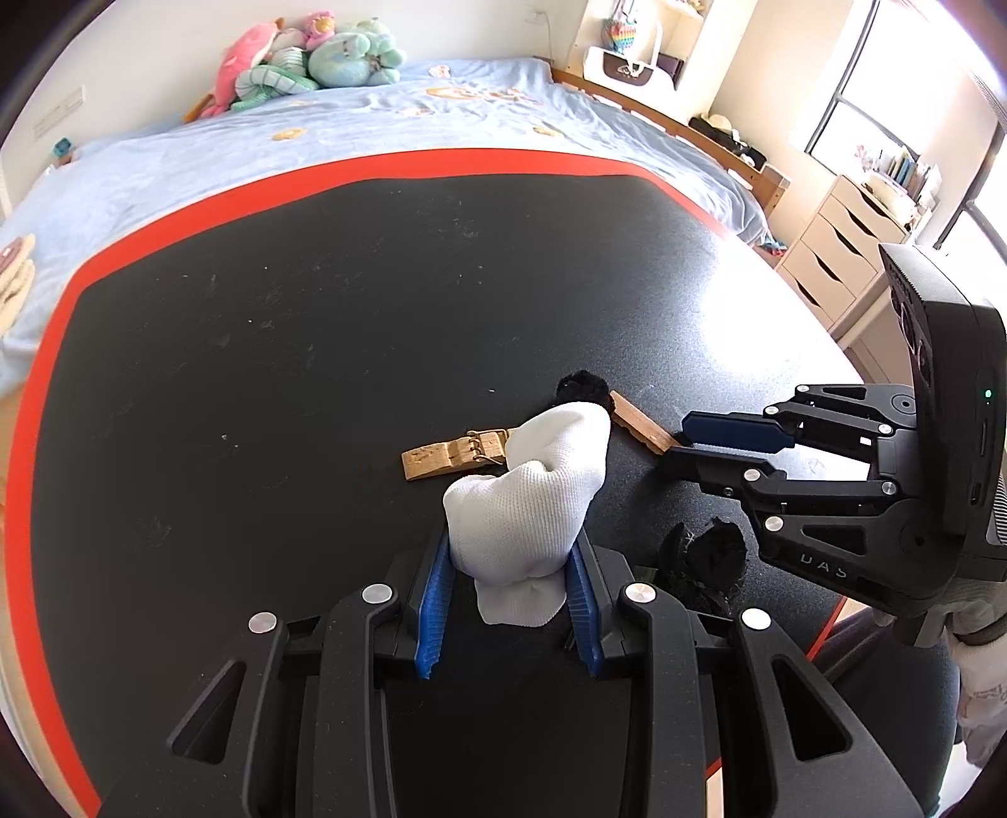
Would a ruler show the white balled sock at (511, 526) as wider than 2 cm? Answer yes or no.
Yes

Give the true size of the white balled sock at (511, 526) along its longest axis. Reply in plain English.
It measures roughly 6.7 cm.

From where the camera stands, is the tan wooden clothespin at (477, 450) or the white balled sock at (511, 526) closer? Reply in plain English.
The white balled sock.

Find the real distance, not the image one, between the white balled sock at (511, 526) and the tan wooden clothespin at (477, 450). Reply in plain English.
Straight line: 6.9 cm.

